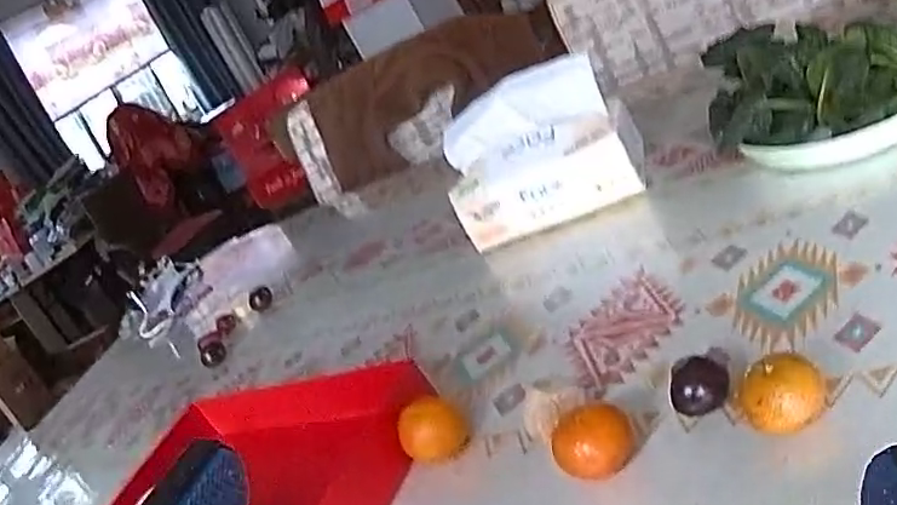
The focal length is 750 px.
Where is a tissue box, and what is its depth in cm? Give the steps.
Pixel: (594, 162)
Endpoints: (536, 151), (569, 221)
Apparent span = sqrt((569 - 536)^2 + (221 - 151)^2) = 77 px
True span: about 5.8 cm
Depth = focal length * true span / apparent span = 750 * 5.8 / 77 = 56.5 cm
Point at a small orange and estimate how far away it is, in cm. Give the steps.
Pixel: (594, 441)
Endpoints: (551, 440), (634, 440)
Apparent span = 634 - 551 = 83 px
True span: about 3.5 cm
Depth = focal length * true span / apparent span = 750 * 3.5 / 83 = 31.6 cm
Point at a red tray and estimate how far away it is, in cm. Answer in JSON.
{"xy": [318, 446], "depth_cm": 44.0}
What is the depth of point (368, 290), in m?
0.64
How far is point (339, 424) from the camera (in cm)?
45.3
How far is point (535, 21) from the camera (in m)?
1.09
